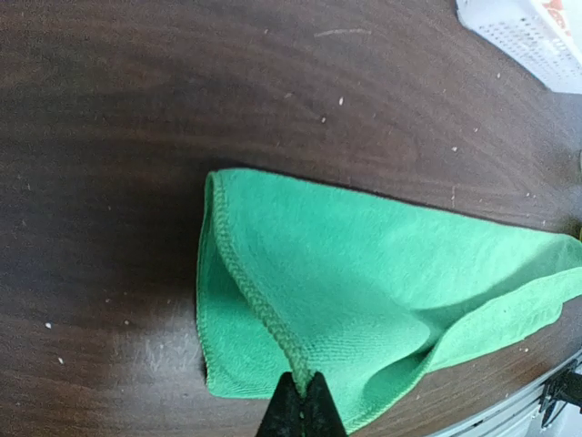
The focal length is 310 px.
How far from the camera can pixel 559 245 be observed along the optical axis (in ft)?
1.133

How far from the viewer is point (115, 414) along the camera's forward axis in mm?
142

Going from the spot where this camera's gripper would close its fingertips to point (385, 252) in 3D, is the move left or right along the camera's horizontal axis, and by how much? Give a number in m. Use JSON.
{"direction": "right", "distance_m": 0.059}

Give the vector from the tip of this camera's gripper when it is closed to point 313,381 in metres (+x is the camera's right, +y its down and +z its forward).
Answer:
(0.003, -0.008, -0.010)

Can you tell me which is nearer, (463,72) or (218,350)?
(218,350)

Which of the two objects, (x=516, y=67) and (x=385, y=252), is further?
(x=516, y=67)

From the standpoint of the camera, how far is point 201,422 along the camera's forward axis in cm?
16.4

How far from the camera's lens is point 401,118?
220mm

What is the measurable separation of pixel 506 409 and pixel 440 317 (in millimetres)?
273

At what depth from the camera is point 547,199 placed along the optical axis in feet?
1.101

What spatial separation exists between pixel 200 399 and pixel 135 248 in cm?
10.0

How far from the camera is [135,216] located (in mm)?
151

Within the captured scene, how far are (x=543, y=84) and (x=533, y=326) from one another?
377 mm

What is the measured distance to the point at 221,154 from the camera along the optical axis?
0.554 feet

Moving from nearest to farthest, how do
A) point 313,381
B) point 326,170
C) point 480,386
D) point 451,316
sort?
point 313,381, point 326,170, point 451,316, point 480,386

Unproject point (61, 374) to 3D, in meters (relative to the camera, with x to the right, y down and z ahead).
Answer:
(-0.142, 0.088, 0.130)

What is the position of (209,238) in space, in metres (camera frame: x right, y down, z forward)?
(-0.048, 0.006, 0.162)

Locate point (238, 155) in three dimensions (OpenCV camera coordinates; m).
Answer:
(-0.035, -0.042, 0.173)

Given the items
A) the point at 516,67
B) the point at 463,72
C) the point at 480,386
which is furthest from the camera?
the point at 516,67

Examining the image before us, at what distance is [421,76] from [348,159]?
0.385ft

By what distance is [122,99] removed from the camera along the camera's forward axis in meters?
0.145

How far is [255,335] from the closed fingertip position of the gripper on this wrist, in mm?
83

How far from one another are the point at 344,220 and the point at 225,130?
3.61 inches

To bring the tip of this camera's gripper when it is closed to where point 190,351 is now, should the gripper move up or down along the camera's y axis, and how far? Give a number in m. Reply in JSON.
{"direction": "down", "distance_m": 0.020}

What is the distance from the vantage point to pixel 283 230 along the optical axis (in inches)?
6.89

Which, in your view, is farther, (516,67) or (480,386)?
(516,67)

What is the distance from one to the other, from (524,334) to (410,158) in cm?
29.9
